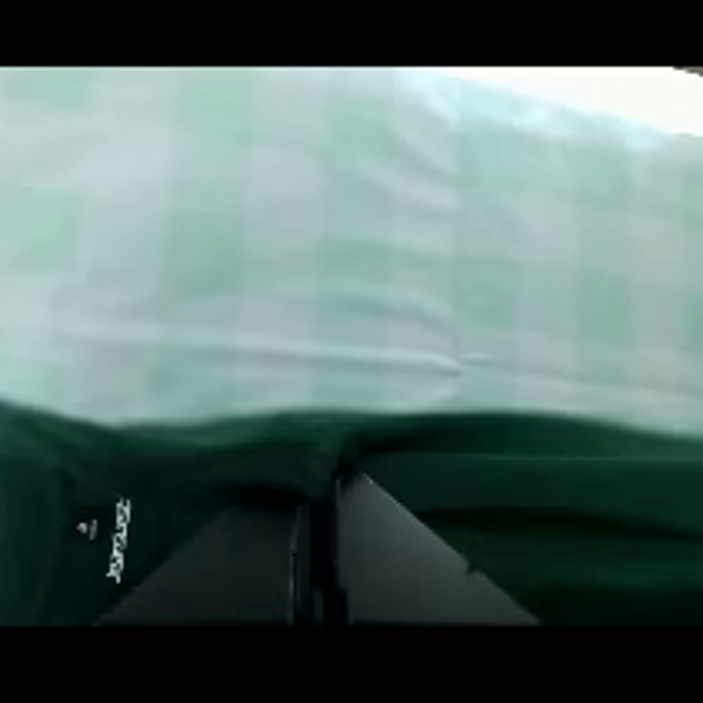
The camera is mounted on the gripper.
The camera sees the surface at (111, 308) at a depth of 359 mm.
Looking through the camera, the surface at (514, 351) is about 426 mm away.
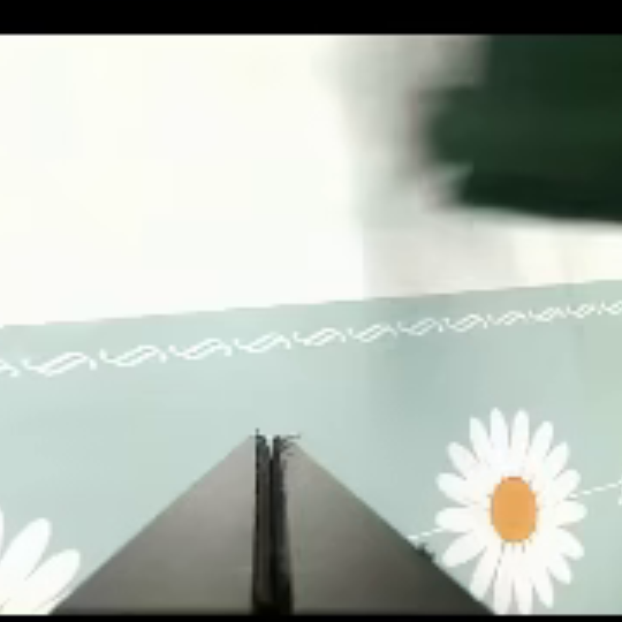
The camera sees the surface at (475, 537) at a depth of 463 mm.
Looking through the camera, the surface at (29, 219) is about 363 mm away.
